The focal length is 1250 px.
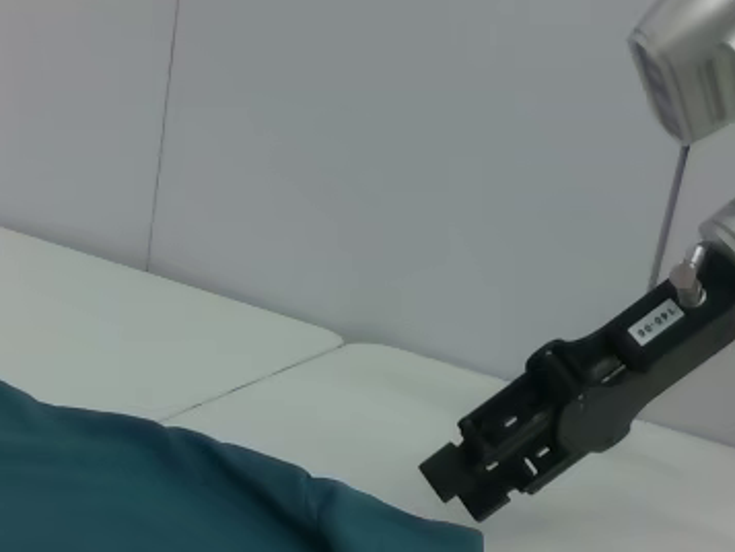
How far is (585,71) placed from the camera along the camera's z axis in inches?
33.10

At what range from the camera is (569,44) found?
84.3 centimetres

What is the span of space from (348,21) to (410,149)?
102mm

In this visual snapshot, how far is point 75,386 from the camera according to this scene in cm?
71.5

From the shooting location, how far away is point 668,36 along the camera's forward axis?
565 millimetres

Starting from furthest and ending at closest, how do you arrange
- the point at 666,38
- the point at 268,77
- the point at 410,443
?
the point at 268,77 > the point at 410,443 > the point at 666,38

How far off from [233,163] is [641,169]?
0.30m

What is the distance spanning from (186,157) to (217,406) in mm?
306

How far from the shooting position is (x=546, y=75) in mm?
851

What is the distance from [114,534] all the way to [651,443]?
397mm

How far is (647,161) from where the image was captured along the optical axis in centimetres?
83.1

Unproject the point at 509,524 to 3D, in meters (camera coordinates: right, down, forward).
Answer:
(0.071, 0.125, 0.638)

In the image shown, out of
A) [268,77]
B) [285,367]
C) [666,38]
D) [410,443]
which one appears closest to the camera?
[666,38]

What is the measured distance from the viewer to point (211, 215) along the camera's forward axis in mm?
974

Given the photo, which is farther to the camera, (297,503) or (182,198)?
(182,198)

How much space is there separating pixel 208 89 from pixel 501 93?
0.756ft

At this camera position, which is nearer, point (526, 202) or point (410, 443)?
point (410, 443)

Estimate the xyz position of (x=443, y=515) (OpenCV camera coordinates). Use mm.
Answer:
(38, 120, 631)

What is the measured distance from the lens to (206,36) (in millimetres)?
953

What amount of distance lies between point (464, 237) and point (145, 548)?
421 millimetres

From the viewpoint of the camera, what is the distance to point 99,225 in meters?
1.02

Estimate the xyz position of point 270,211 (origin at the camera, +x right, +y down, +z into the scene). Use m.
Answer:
(-0.073, -0.049, 0.951)

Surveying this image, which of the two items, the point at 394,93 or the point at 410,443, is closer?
the point at 410,443
